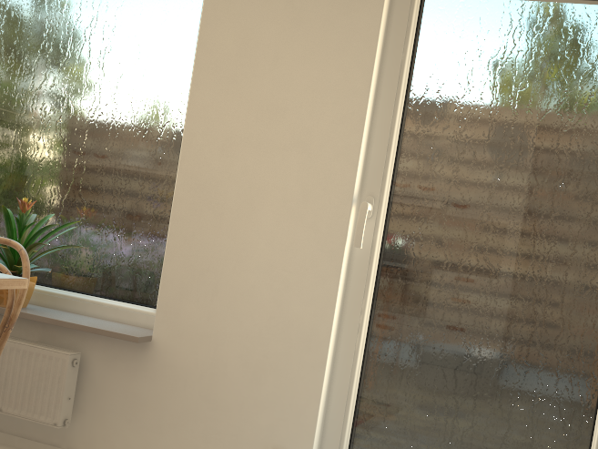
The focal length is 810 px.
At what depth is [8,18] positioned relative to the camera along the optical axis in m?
3.48

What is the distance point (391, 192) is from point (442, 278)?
347 millimetres

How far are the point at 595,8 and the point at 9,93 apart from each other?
7.64 ft

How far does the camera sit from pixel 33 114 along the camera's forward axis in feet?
11.2

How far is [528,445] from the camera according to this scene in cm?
259

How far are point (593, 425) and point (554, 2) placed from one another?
1387mm

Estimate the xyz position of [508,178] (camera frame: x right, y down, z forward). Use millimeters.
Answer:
(698, -152, 2672)

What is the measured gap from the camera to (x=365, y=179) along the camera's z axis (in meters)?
2.80

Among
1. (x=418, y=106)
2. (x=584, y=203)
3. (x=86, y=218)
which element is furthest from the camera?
(x=86, y=218)

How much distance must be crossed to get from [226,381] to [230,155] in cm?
80

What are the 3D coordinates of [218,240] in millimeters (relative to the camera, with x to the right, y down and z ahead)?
(-284, 59, 2889)

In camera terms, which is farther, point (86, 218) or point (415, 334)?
point (86, 218)

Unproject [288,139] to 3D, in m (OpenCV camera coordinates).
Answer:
(-0.04, -0.29, 2.82)

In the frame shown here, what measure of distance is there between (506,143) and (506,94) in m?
0.17

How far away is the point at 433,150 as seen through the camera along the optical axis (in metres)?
2.76

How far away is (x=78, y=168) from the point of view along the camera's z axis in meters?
3.32

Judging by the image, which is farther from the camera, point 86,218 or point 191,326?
point 86,218

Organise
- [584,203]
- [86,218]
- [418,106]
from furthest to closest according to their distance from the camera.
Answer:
1. [86,218]
2. [418,106]
3. [584,203]

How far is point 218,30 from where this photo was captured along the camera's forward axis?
2.94 metres

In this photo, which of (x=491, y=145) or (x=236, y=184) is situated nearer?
(x=491, y=145)

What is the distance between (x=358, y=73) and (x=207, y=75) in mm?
565

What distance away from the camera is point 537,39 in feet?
8.76

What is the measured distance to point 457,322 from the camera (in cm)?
270
